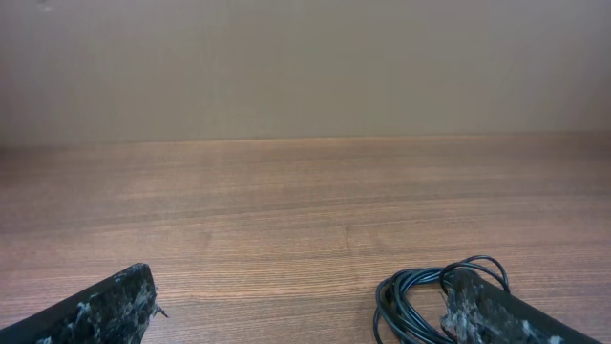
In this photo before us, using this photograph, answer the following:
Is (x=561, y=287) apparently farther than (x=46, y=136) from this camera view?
No

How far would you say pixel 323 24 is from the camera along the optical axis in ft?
1.732

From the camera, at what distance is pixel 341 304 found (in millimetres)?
288

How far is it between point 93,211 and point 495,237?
51.5 cm

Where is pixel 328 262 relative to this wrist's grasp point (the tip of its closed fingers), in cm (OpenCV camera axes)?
(2.5, 6.3, 23.9)

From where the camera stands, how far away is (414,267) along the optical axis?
1.078ft

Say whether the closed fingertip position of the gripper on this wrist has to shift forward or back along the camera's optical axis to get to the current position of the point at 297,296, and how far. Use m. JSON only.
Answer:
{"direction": "forward", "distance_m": 0.200}

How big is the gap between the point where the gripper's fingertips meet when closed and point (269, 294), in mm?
221

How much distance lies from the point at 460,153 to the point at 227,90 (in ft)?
1.461

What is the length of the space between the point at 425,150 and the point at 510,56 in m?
0.240

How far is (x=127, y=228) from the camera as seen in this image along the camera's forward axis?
1.249 feet

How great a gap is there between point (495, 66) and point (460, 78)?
6.7 centimetres

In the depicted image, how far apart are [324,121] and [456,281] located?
54.2 centimetres

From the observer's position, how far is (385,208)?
1.374 ft

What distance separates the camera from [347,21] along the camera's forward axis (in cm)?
52.8

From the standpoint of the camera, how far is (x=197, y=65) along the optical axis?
547mm

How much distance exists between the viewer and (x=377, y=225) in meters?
0.388

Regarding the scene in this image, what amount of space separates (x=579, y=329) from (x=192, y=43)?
24.41 inches

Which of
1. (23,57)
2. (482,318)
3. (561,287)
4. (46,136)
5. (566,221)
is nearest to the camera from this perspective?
(482,318)

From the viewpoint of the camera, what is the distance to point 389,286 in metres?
0.292

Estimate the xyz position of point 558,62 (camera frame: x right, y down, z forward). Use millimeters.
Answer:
(488, -213, 591)

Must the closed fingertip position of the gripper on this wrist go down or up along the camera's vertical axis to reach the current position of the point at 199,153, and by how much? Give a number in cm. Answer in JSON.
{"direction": "up", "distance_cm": 6.9}

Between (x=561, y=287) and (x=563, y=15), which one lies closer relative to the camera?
(x=561, y=287)

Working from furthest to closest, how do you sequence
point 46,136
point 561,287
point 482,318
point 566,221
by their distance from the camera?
point 46,136
point 566,221
point 561,287
point 482,318

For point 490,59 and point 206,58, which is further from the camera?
point 490,59

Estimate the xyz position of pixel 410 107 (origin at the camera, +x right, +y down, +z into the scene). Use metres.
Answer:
(0.206, -0.130, 0.615)

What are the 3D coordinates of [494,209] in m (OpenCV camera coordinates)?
(0.255, 0.050, 0.418)
